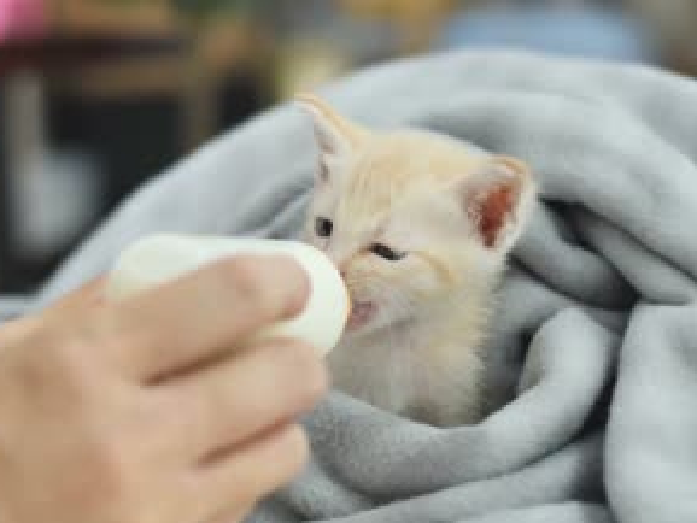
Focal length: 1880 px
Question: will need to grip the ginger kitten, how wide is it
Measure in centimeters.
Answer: 7.5 cm

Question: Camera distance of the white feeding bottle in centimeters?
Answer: 66.9 cm

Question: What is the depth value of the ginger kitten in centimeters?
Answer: 80.0 cm

